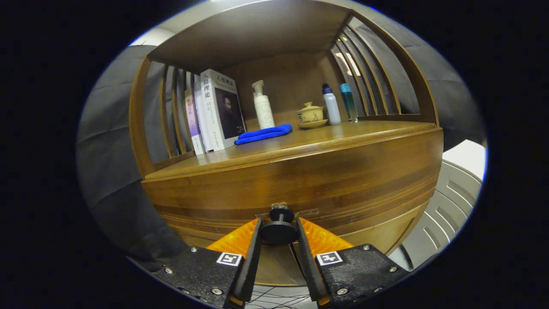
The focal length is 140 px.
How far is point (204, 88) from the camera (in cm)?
36.9
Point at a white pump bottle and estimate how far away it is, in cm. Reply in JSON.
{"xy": [262, 104], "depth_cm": 52.1}
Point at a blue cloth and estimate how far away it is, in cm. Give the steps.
Location: (271, 132)
Edge pixels: (237, 139), (292, 127)
Span in the image = √((292 − 237)² + (139 − 127)²) = 56 px
Actual span ≈ 19.3 cm
Distance from the camera = focal length × actual span ÷ span in the image = 140 × 19.3 ÷ 56 = 48.2 cm
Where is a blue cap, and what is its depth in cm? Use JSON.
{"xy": [344, 87], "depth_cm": 44.5}
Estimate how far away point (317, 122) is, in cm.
47.5
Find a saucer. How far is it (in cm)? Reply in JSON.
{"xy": [315, 123], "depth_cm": 47.5}
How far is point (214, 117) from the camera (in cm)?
39.8
